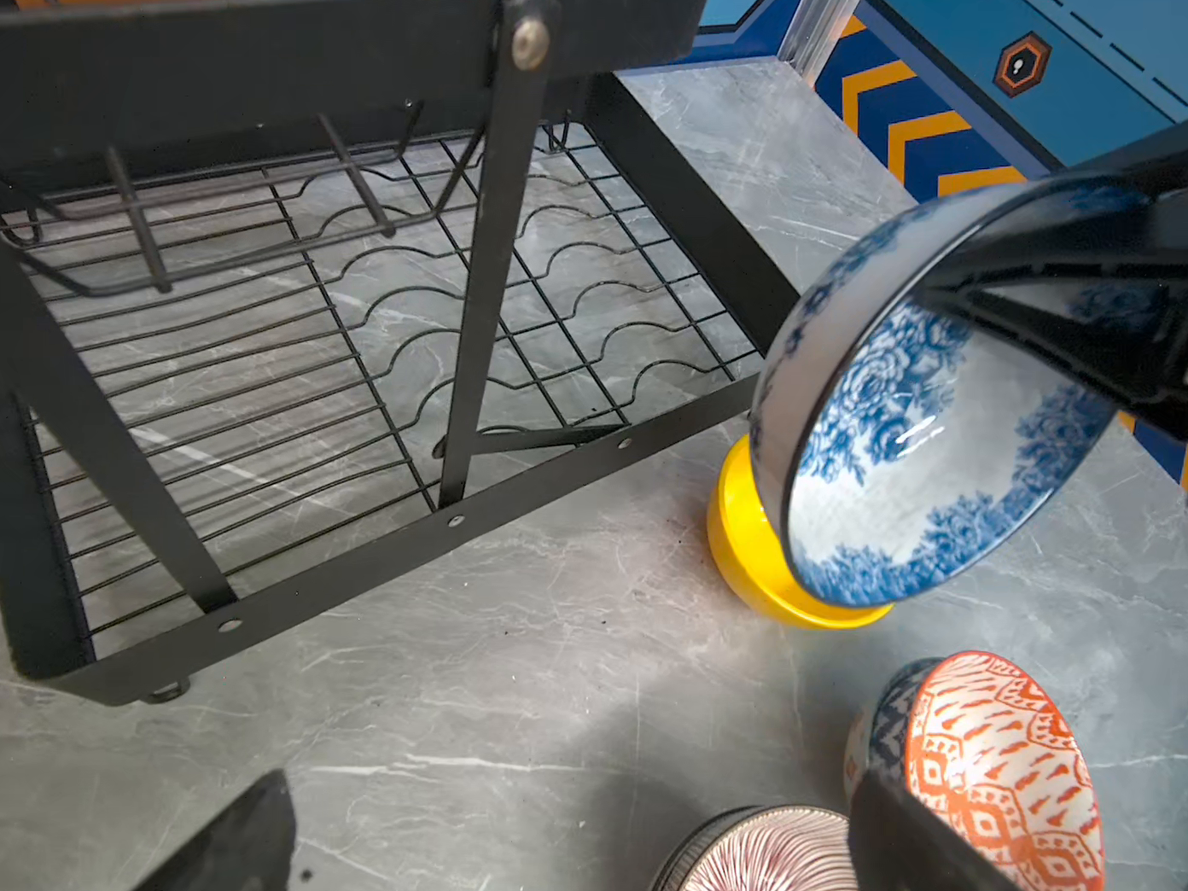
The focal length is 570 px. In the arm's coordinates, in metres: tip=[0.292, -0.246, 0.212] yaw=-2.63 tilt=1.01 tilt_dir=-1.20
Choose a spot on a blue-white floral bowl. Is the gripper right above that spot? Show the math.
Blue-white floral bowl: at (917, 432)
Going straight down, the gripper lands at: (469, 827)
Offset right in the picture: about 0.126 m
Offset up in the picture: about 0.106 m
Picture right, in the arm's axes = (cos(yaw), sin(yaw)) = (cos(-2.63), sin(-2.63)) = (-0.872, -0.490)
Picture up, in the arm's axes = (-sin(yaw), cos(yaw)) = (0.490, -0.872)
Move = offset right * picture right + offset up * picture up = 0.126 * (-0.872, -0.490) + 0.106 * (0.490, -0.872) = (-0.058, -0.154) m
New position = tip + move = (0.292, -0.246) + (-0.058, -0.154) = (0.234, -0.400) m
Length of the move = sqrt((-0.058)^2 + (-0.154)^2) = 0.165 m
Lined up (within 0.02 m)? 0.165 >= 0.02, so no
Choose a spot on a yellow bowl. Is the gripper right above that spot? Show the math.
Yellow bowl: at (747, 549)
Going straight down, the gripper lands at: (469, 827)
Offset right in the picture: about 0.123 m
Offset up in the picture: about 0.112 m
Picture right, in the arm's axes = (cos(yaw), sin(yaw)) = (cos(-2.63), sin(-2.63)) = (-0.872, -0.490)
Picture up, in the arm's axes = (-sin(yaw), cos(yaw)) = (0.490, -0.872)
Move = offset right * picture right + offset up * picture up = 0.123 * (-0.872, -0.490) + 0.112 * (0.490, -0.872) = (-0.052, -0.158) m
New position = tip + move = (0.292, -0.246) + (-0.052, -0.158) = (0.240, -0.404) m
Length of the move = sqrt((-0.052)^2 + (-0.158)^2) = 0.166 m
Lined up (within 0.02 m)? 0.166 >= 0.02, so no
